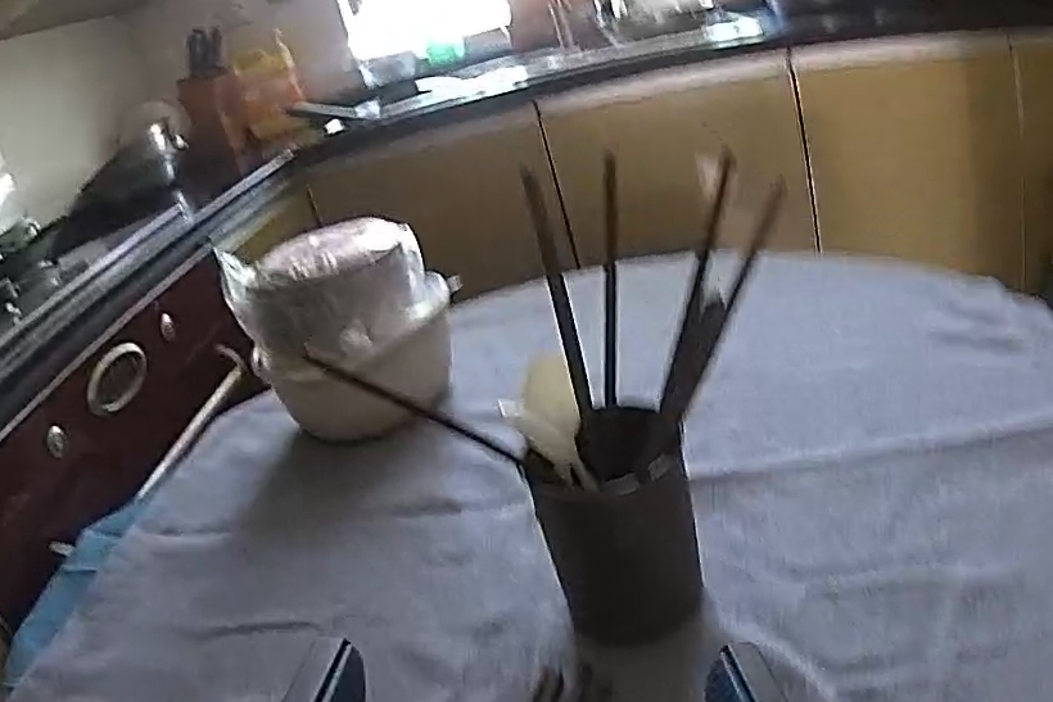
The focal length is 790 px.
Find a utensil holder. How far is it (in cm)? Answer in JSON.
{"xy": [623, 547], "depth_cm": 36.7}
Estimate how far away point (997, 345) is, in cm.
52.9
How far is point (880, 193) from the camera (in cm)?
121.6
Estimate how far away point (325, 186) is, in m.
1.291
